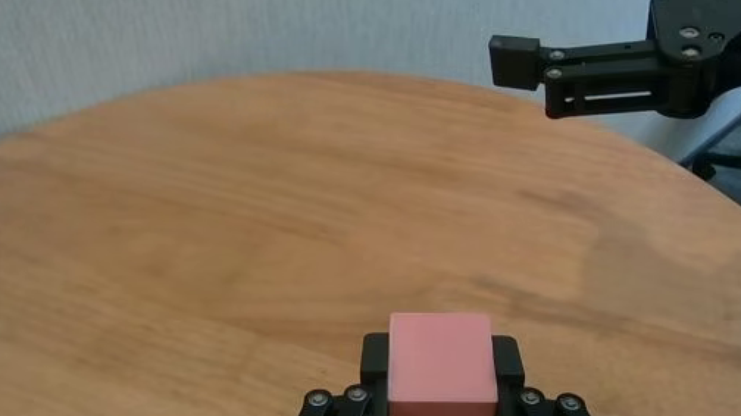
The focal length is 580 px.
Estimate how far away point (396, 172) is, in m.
0.40
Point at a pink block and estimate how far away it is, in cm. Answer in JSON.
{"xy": [441, 365], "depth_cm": 16.6}
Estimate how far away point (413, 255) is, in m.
0.34
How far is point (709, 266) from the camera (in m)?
0.34
